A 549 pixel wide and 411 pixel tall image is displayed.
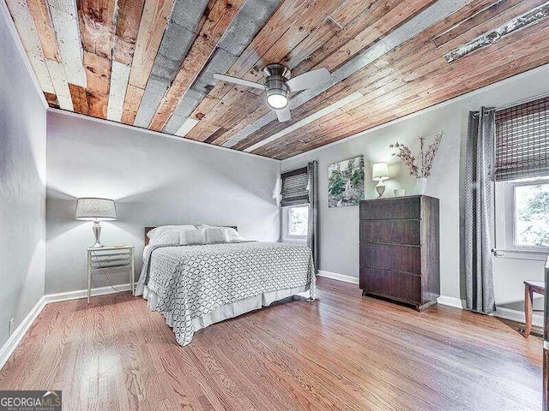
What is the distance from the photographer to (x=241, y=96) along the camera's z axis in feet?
9.67

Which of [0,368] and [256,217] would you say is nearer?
[0,368]

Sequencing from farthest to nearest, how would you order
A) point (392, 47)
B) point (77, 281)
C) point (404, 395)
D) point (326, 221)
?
1. point (326, 221)
2. point (77, 281)
3. point (392, 47)
4. point (404, 395)

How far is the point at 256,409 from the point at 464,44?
3148 millimetres

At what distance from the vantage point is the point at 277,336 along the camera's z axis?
2.28 m

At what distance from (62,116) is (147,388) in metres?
3.65

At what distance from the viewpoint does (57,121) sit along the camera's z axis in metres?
3.35

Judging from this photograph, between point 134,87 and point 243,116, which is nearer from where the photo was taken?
point 134,87

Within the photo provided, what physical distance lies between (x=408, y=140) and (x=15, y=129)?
4.36 metres

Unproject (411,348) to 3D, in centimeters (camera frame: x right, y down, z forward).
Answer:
(113, 119, 205)

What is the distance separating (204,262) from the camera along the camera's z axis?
2.40 metres

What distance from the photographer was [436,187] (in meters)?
3.29

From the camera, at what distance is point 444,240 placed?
318 centimetres

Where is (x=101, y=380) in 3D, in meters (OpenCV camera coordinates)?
(-1.14, 1.15, 1.63)

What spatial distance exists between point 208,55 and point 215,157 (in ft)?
8.66

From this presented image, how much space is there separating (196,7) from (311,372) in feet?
8.89

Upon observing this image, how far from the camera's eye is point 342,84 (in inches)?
107

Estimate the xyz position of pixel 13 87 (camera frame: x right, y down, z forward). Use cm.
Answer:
(-214, -96, 203)

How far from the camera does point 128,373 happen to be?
1.71 metres

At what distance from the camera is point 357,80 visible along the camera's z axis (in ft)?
8.66

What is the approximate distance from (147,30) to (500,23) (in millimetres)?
2746

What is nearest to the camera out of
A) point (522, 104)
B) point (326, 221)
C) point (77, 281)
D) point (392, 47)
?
point (392, 47)

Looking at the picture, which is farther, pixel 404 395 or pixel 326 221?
pixel 326 221
